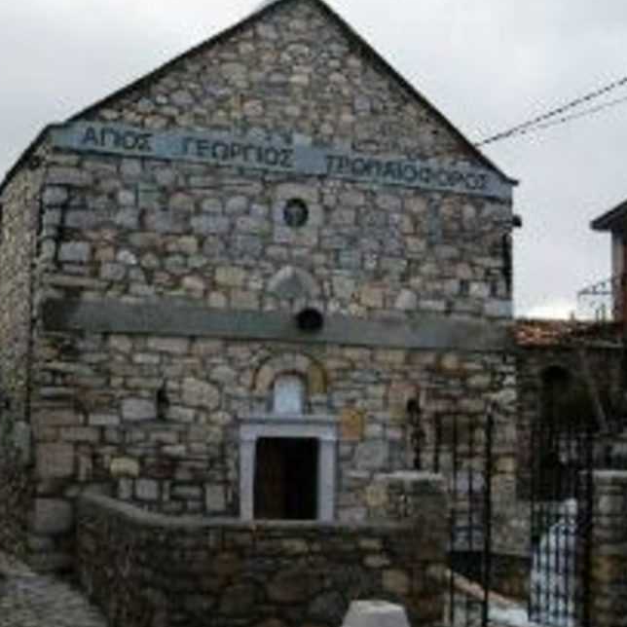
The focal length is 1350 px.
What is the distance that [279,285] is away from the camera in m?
15.6

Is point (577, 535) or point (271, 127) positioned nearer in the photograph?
point (577, 535)

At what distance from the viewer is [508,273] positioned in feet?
55.1

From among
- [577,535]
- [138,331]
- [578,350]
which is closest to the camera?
[577,535]

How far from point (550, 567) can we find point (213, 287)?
5324 millimetres

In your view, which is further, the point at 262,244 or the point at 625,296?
the point at 625,296

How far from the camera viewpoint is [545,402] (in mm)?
27896

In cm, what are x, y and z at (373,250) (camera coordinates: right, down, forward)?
(71, -75, 1607)

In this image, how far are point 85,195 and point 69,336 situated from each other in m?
1.60

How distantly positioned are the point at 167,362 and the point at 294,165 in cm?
281

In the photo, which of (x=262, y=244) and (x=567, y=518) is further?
(x=262, y=244)

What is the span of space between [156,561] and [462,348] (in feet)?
24.0

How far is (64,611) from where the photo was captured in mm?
11763

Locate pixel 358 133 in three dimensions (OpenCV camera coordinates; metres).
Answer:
(0.54, -2.16, 16.21)

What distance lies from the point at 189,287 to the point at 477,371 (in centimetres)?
382

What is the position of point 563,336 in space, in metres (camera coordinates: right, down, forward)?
(5.24, 0.48, 28.32)

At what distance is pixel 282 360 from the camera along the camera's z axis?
15466 millimetres

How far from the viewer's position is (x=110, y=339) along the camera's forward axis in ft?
48.5

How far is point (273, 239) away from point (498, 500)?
4.27 m

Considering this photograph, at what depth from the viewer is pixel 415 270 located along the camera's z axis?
16.3 m

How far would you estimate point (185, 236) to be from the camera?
15235 millimetres

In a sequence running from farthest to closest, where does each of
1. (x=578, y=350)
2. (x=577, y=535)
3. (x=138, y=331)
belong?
(x=578, y=350)
(x=138, y=331)
(x=577, y=535)

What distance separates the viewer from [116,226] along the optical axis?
1498 cm
